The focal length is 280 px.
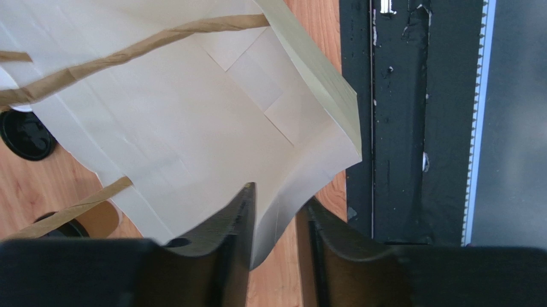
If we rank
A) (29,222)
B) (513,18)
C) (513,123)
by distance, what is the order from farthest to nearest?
1. (29,222)
2. (513,123)
3. (513,18)

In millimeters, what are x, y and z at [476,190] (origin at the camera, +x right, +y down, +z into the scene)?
(262, 45, 362)

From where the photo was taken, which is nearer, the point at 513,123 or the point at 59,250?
the point at 59,250

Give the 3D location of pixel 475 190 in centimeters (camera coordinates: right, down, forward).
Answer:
(26.2, 4.6, 36.2)

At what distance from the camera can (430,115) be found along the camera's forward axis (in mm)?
344

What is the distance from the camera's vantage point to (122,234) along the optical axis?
48.5 cm

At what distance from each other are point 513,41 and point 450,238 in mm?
259

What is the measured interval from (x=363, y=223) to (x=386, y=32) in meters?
0.261

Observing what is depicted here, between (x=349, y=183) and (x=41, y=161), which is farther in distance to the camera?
(x=41, y=161)

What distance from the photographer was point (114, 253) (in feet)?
0.105

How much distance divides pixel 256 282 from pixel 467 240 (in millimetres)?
326

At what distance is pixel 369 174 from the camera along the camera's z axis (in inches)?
15.30

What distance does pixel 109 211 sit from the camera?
1.454 feet

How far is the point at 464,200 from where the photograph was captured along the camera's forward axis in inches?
14.48

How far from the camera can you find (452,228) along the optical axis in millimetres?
382

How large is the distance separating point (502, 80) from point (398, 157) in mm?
144

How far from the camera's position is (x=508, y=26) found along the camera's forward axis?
30.5 cm
